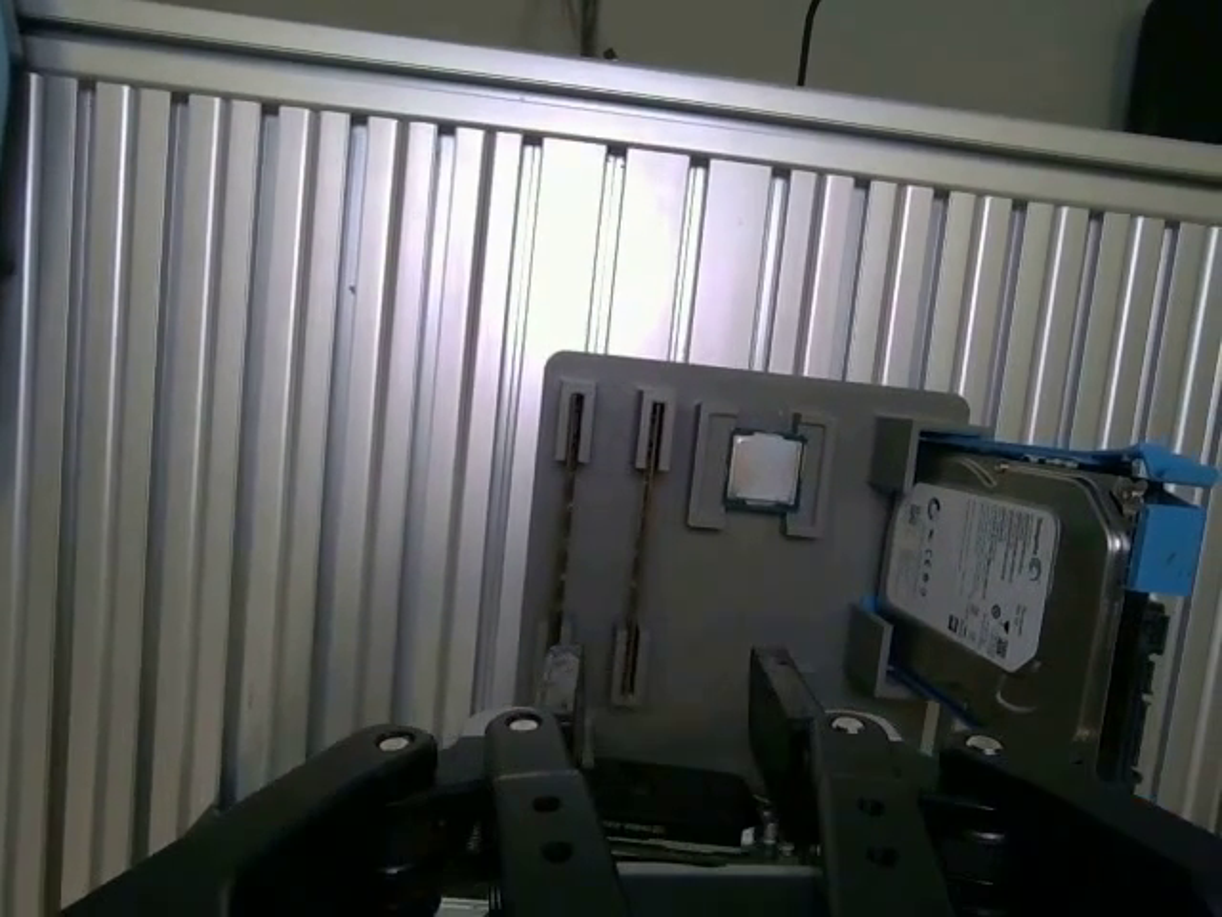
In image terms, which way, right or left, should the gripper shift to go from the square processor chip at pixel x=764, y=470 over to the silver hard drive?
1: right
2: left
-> 1
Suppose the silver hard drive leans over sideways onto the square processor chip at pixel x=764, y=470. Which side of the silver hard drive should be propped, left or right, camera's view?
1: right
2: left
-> 2
